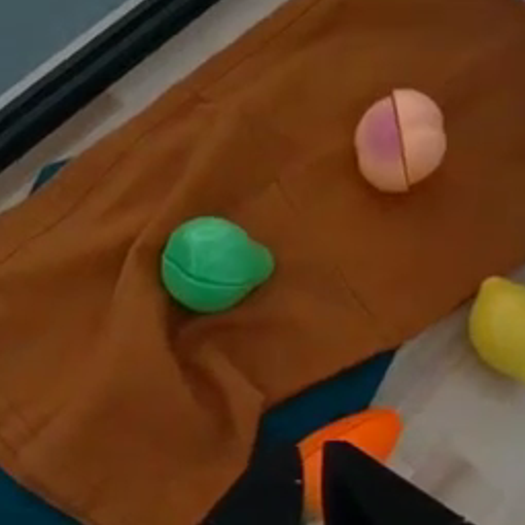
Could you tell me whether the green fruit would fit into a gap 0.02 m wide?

no

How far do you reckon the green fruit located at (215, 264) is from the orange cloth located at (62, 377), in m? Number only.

0.102

